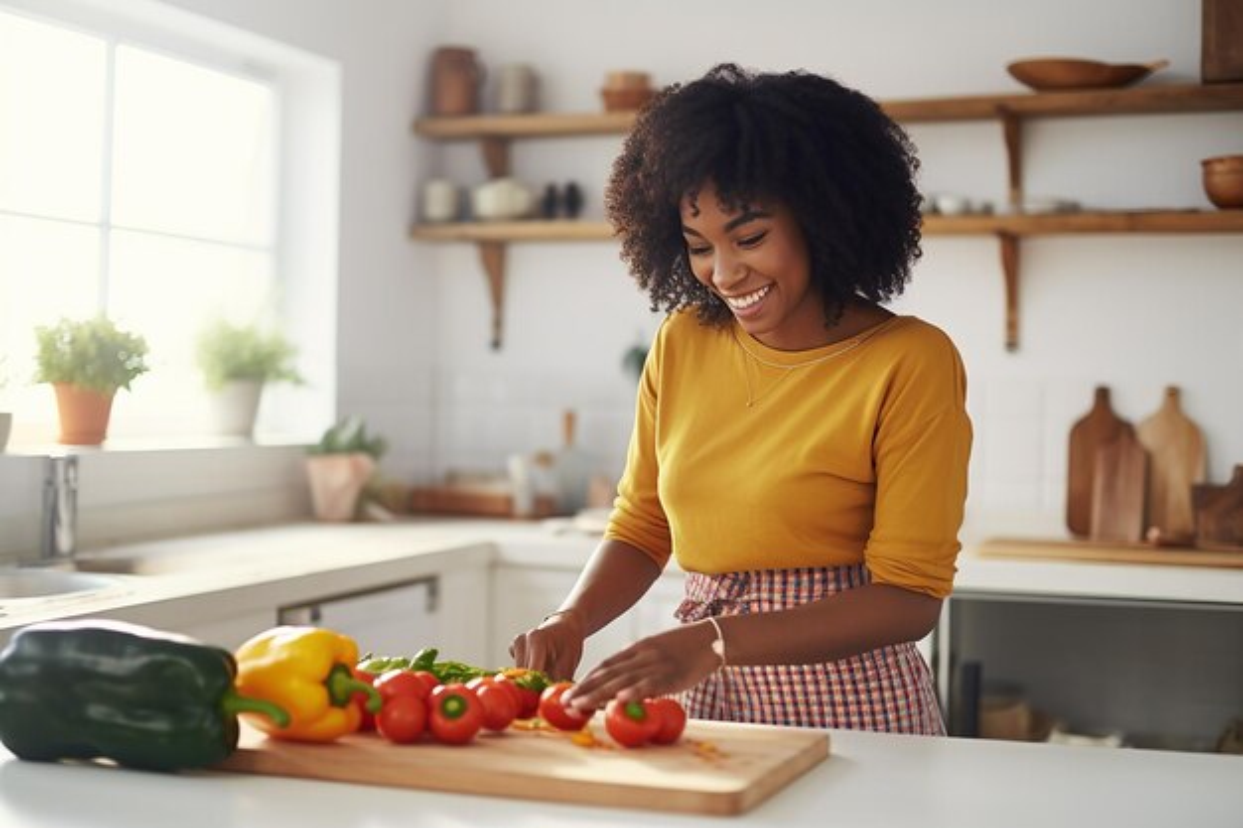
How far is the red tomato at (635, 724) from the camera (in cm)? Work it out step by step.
Edge pixels: (603, 723), (660, 723)
Actual span ≈ 5.7 cm
Apparent span = 660 - 603 = 57 px
Focal length ≈ 1670 px
Distance = focal length × actual span / apparent span = 1670 × 5.7 / 57 = 167.0 cm
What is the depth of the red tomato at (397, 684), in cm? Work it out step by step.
Edge pixels: (374, 687), (425, 684)
Actual span ≈ 5.3 cm
Apparent span = √((425 - 374)² + (687 - 684)²) = 51 px
Distance = focal length × actual span / apparent span = 1670 × 5.3 / 51 = 173.5 cm
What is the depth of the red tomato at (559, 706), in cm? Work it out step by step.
Edge pixels: (538, 716), (590, 716)
Actual span ≈ 5.4 cm
Apparent span = 590 - 538 = 52 px
Distance = focal length × actual span / apparent span = 1670 × 5.4 / 52 = 173.4 cm
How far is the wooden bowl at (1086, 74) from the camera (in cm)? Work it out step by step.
Edge pixels: (1005, 69), (1163, 69)
Actual span ≈ 36.3 cm
Apparent span = 1163 - 1005 = 158 px
Distance = focal length × actual span / apparent span = 1670 × 36.3 / 158 = 383.7 cm
